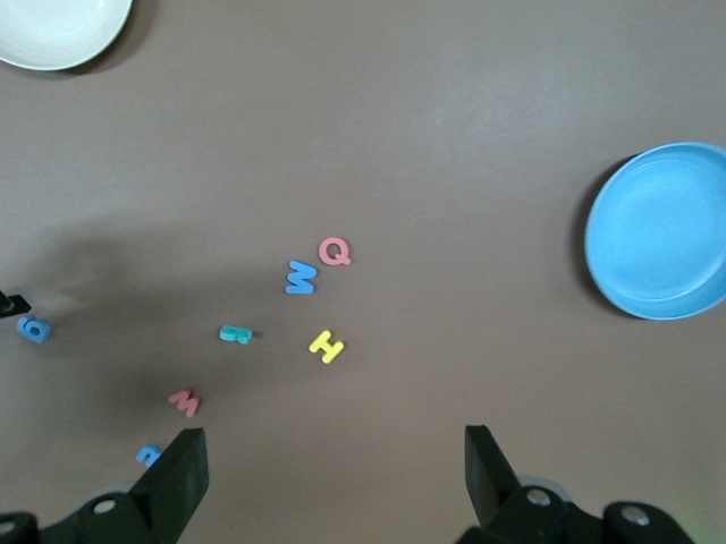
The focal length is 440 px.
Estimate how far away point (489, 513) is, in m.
0.119
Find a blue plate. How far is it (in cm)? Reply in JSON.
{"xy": [656, 223], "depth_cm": 50.0}
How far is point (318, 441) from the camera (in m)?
0.548
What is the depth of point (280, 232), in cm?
50.1
